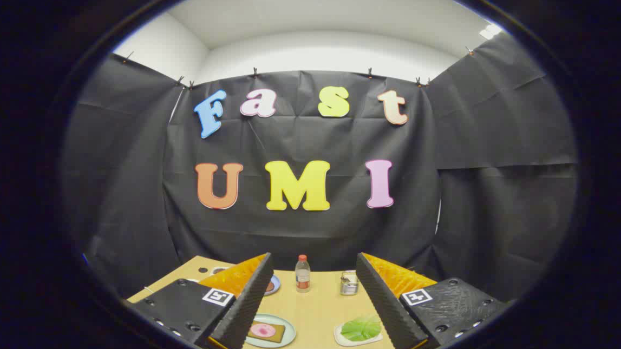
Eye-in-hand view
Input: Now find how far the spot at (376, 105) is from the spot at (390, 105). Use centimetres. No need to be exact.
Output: approximately 9 centimetres
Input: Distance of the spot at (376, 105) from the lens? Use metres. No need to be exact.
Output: approximately 0.95 metres
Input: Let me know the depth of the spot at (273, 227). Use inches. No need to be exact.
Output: approximately 37 inches
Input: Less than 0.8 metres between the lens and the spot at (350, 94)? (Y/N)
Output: N
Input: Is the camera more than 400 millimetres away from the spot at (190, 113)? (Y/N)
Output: Y
